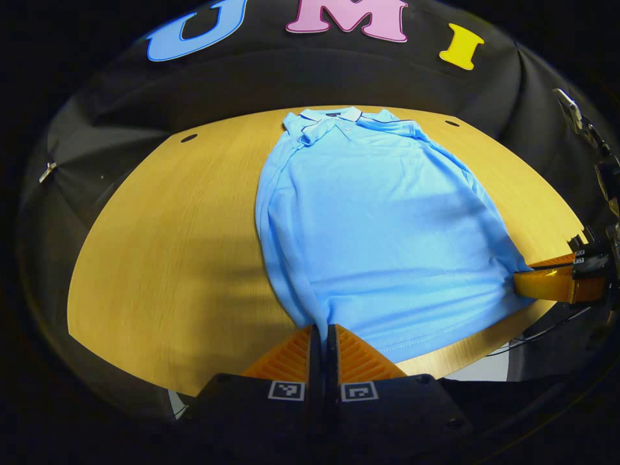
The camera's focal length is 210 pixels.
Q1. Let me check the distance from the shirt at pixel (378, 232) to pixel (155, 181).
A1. Roughly 417 mm.

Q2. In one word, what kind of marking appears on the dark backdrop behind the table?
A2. Letters

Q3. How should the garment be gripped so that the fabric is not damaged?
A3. Gently, by its edge.

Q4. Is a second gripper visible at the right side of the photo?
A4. Yes, it is.

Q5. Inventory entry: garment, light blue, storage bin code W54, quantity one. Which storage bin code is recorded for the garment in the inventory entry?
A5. Bin code W54

